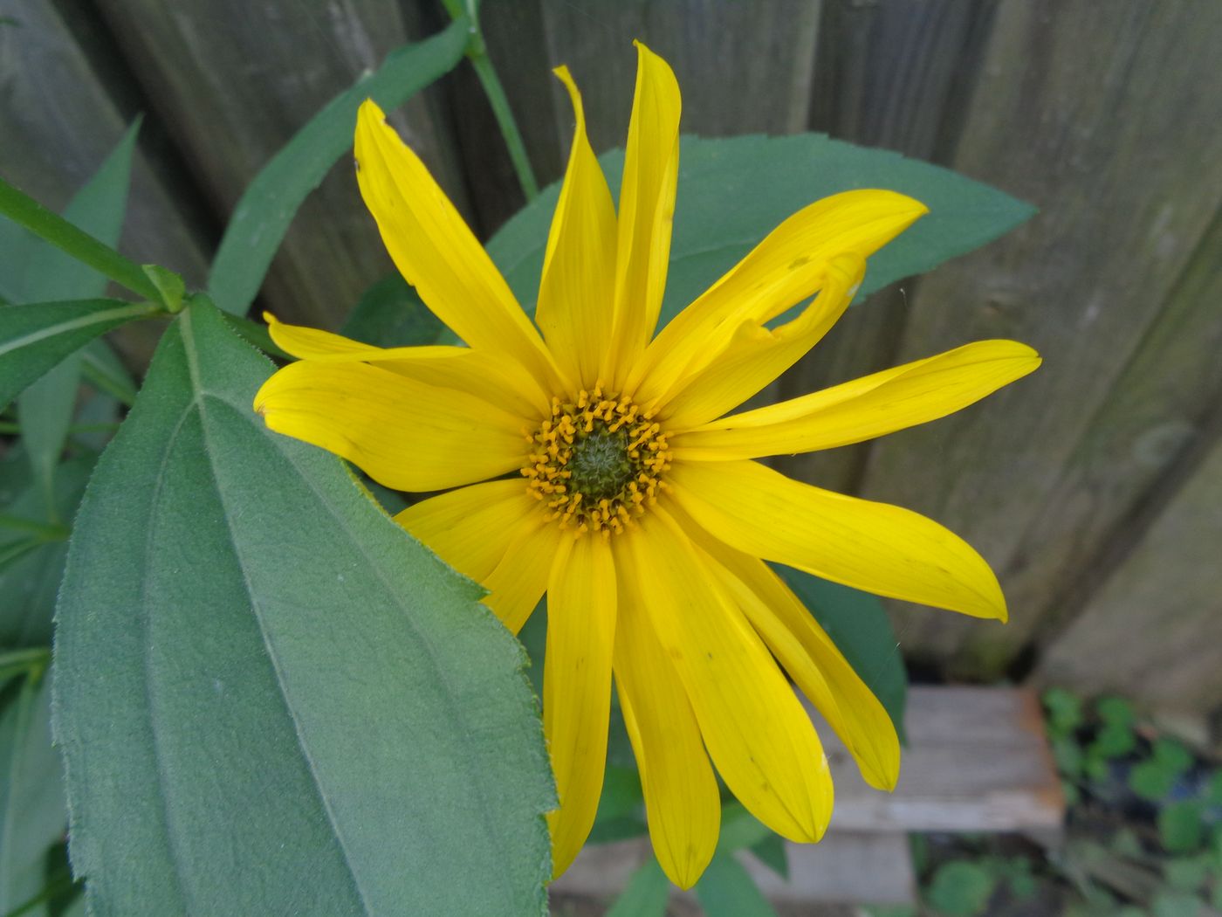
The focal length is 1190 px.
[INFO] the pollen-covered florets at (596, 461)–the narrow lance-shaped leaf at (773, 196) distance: 0.04 m
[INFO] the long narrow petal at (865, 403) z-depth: 0.12 m
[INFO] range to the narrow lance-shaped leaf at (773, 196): 0.14 m
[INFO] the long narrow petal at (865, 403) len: 0.04 m
